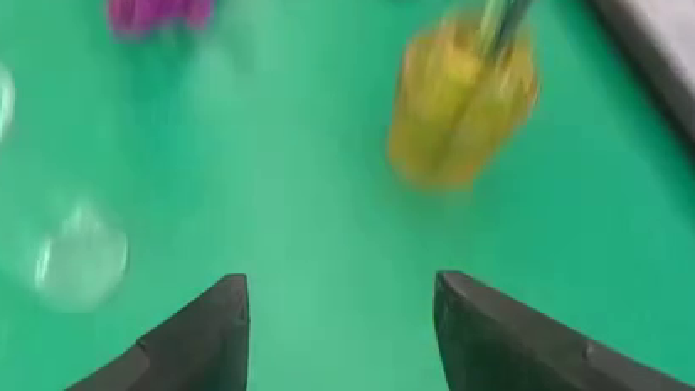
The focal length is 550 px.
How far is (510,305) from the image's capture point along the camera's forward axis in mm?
91

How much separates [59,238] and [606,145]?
1.132 ft

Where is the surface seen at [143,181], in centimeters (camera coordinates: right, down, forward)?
(-12.4, -0.9, 31.9)

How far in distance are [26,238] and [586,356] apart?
12.10 inches

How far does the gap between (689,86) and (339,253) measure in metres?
0.259

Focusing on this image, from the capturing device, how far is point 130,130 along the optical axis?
1.094 ft

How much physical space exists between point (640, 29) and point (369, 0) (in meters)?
0.188

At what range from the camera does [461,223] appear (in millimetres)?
335

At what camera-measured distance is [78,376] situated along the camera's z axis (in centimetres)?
26.4

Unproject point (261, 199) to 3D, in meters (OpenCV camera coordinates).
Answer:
(-0.052, 0.003, 0.324)

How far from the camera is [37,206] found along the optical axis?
303 millimetres

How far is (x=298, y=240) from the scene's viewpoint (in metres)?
0.315

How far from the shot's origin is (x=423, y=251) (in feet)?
1.060

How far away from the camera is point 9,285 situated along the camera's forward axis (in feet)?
0.917

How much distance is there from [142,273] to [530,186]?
24.0cm

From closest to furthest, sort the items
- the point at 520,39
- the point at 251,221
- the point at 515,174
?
1. the point at 520,39
2. the point at 251,221
3. the point at 515,174

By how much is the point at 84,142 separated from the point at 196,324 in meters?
0.290

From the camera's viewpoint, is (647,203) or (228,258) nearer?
(228,258)

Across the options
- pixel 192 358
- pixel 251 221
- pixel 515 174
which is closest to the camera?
pixel 192 358

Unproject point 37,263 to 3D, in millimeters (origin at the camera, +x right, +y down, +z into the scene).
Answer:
(-174, 38, 287)

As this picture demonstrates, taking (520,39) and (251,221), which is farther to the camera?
(251,221)

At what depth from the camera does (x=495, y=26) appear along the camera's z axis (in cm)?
27.1
